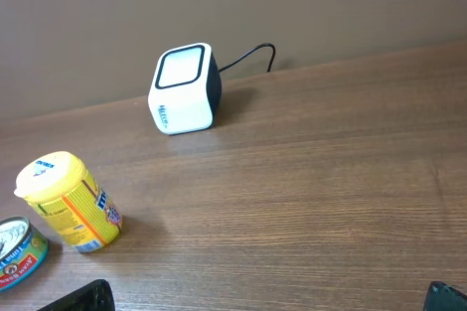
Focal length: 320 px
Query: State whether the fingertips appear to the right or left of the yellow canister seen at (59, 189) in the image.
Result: right
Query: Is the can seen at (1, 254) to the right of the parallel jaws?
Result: no
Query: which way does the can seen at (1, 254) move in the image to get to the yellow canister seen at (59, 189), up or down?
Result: up
